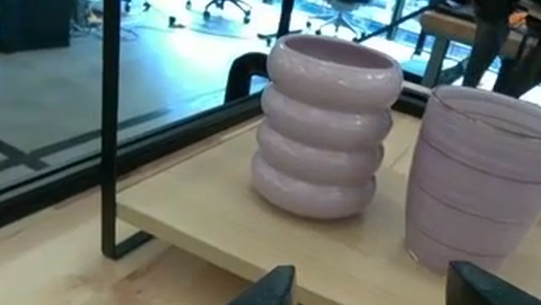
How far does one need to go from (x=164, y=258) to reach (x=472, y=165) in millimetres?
211

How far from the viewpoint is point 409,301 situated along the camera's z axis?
0.278 meters

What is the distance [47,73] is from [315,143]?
275.4cm

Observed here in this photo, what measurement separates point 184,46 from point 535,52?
342.4cm

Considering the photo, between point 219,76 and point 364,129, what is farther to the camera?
point 219,76

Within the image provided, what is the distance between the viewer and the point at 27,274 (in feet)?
1.039

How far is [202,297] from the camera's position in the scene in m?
0.321

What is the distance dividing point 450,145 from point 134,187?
8.00 inches

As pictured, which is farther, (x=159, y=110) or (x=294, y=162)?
(x=159, y=110)

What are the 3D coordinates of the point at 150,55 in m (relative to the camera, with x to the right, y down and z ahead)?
(-0.731, -0.590, 3.295)

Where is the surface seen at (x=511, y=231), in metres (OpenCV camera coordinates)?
(0.140, 0.046, 0.280)

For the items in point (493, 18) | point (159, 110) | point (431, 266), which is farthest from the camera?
point (159, 110)

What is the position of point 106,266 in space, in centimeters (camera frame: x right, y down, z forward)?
(-10.5, 7.4, 33.5)

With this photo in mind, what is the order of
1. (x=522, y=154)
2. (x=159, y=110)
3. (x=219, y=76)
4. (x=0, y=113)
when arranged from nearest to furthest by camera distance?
(x=522, y=154) → (x=0, y=113) → (x=159, y=110) → (x=219, y=76)

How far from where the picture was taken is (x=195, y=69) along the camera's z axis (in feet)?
10.533

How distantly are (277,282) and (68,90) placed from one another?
107.00 inches

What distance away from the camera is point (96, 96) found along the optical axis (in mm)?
2592

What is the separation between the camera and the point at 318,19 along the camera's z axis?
3.678 meters

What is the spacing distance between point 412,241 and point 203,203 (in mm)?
139

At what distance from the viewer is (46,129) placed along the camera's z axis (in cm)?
219.6

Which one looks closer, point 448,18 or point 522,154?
point 522,154

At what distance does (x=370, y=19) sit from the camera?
3.593 m

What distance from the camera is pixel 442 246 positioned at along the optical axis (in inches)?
11.60
